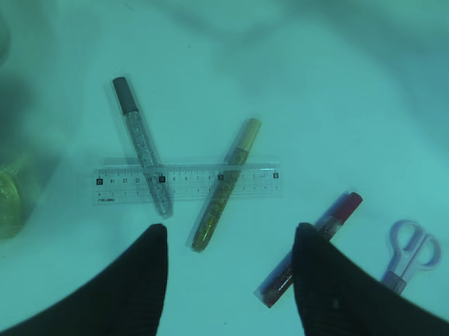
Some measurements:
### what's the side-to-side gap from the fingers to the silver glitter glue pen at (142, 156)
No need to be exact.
3 inches left

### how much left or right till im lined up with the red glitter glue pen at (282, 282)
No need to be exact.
2 inches right

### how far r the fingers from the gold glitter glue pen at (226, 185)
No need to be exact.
7 inches

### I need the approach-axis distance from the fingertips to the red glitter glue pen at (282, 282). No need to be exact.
5 inches

